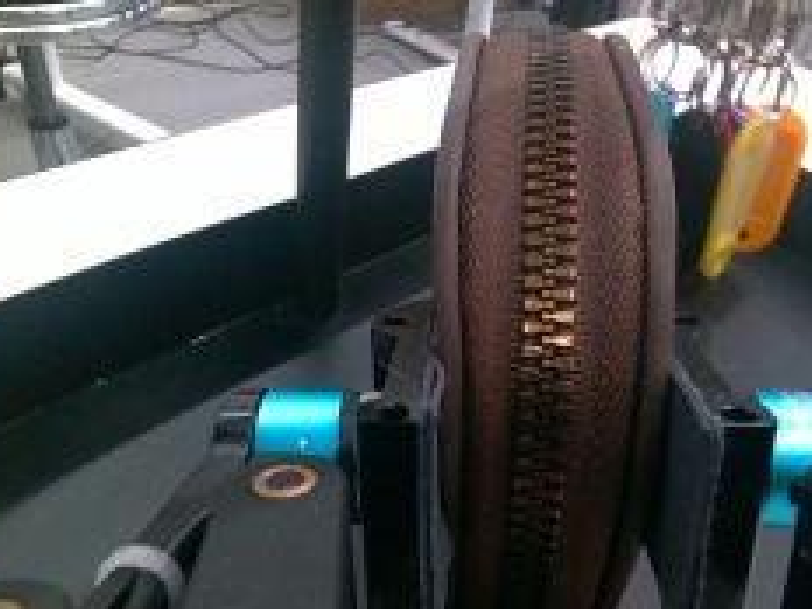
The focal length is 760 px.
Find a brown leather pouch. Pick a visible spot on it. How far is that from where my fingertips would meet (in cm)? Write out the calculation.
Where the fingertips would meet: pixel (533, 411), depth ≈ 11.4 cm
Brown leather pouch: pixel (554, 201), depth ≈ 8.7 cm
Forward = object depth − fingertip depth = 8.7 − 11.4 = -2.7 cm
Right of the fingertips ≈ 0.0 cm
Down from the fingertips ≈ -2.6 cm
Straight-line distance = √(forward² + right² + down²) = √((-2.7)² + 0.0² + (-2.6)²) = 3.7 cm
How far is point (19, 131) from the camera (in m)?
1.582
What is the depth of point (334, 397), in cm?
9.4
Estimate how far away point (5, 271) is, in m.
0.230
